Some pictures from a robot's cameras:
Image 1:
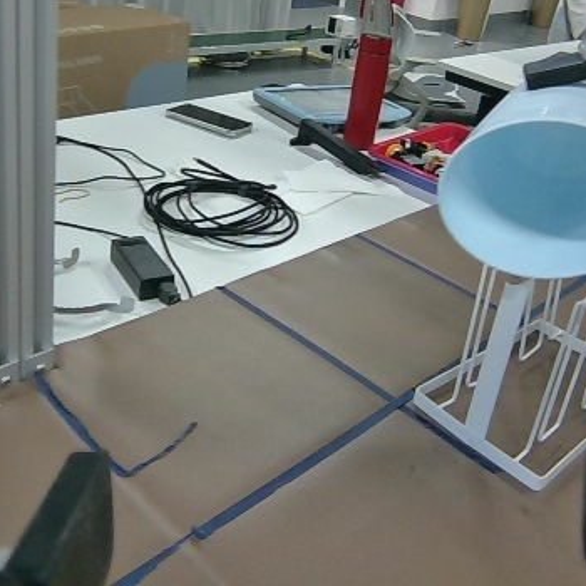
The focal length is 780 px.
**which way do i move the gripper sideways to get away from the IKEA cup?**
left

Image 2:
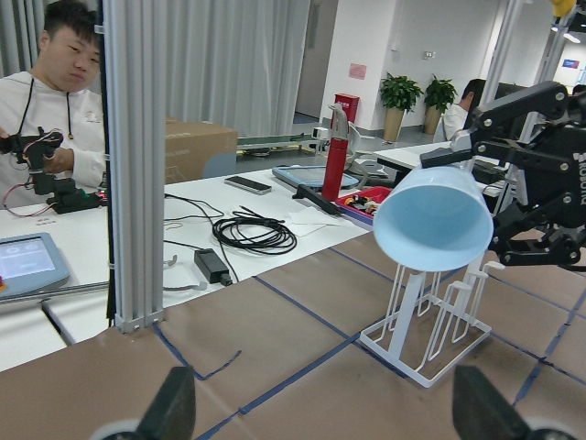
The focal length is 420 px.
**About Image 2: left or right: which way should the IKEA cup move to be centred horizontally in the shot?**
left

